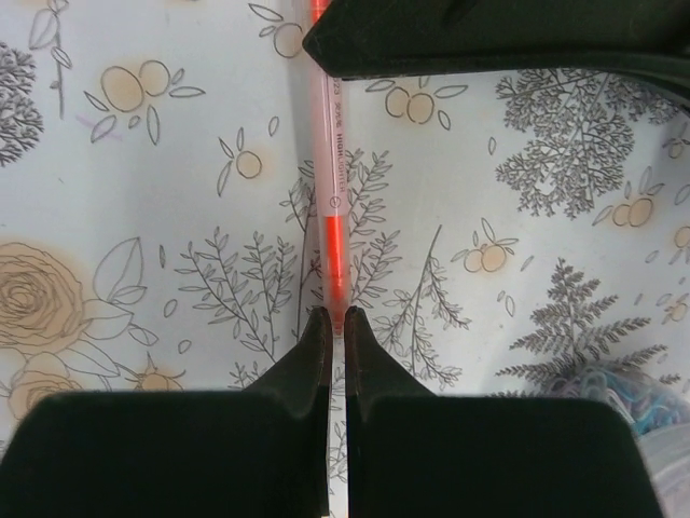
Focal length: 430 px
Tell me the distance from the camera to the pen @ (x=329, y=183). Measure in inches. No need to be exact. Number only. 5
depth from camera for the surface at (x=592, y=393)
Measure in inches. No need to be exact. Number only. 6
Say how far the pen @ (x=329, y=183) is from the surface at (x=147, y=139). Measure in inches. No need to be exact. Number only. 2
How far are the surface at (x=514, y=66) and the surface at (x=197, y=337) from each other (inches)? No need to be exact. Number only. 5
